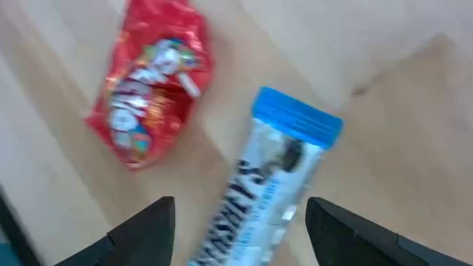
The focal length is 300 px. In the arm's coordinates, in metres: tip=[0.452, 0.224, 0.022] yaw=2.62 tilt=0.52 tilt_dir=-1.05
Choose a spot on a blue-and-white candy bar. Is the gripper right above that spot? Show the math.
Blue-and-white candy bar: at (260, 193)
Spot straight below the gripper: (257, 207)
Gap right in the image ≈ 0.000 m
Gap up in the image ≈ 0.006 m
Image right, in the arm's axes = (cos(yaw), sin(yaw)) = (cos(2.62), sin(2.62)) = (-0.867, 0.498)
Image up, in the arm's axes = (-sin(yaw), cos(yaw)) = (-0.498, -0.867)
Move = gap right * image right + gap up * image up = 0.000 * (-0.867, 0.498) + 0.006 * (-0.498, -0.867) = (-0.003, -0.005) m
Goal = tip + move = (0.452, 0.224) + (-0.003, -0.005) = (0.449, 0.219) m
Distance to move = sqrt((-0.003)^2 + (-0.005)^2) = 0.006 m
Lined up (within 0.02 m)? 0.006 < 0.02, so yes
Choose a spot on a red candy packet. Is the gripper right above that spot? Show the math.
Red candy packet: at (149, 95)
Spot straight below the gripper: (257, 207)
Gap right in the image ≈ -0.046 m
Gap up in the image ≈ 0.044 m
Image right, in the arm's axes = (cos(yaw), sin(yaw)) = (cos(2.62), sin(2.62)) = (-0.867, 0.498)
Image up, in the arm's axes = (-sin(yaw), cos(yaw)) = (-0.498, -0.867)
Move = gap right * image right + gap up * image up = -0.046 * (-0.867, 0.498) + 0.044 * (-0.498, -0.867) = (0.018, -0.061) m
Goal = tip + move = (0.452, 0.224) + (0.018, -0.061) = (0.470, 0.163) m
Distance to move = sqrt(0.018^2 + (-0.061)^2) = 0.064 m
Lined up (within 0.02 m)? 0.064 >= 0.02, so no
